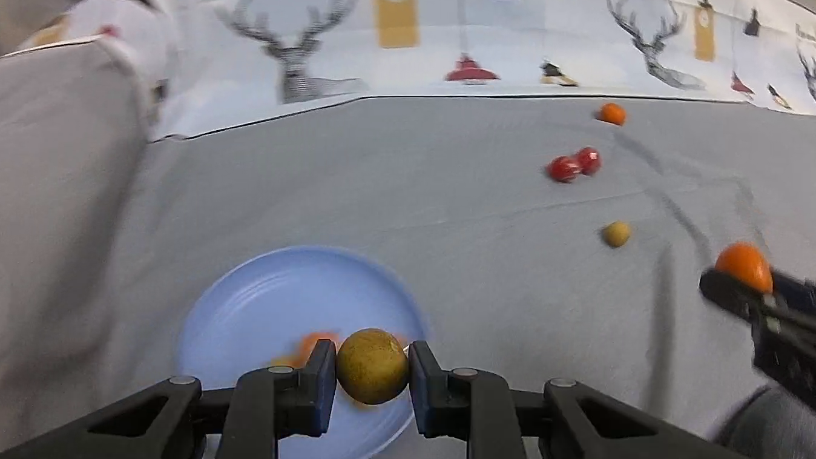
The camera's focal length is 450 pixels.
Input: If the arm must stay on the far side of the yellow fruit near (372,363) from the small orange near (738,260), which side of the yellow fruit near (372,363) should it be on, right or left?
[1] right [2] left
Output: [2]
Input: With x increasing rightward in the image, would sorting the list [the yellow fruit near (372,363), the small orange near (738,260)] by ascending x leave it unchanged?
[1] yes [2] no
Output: [1]
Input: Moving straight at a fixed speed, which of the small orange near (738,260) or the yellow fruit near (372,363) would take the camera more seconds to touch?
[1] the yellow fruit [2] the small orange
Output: [2]
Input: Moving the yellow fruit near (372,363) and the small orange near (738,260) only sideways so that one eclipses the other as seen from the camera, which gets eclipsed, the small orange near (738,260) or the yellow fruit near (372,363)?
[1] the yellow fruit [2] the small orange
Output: [2]
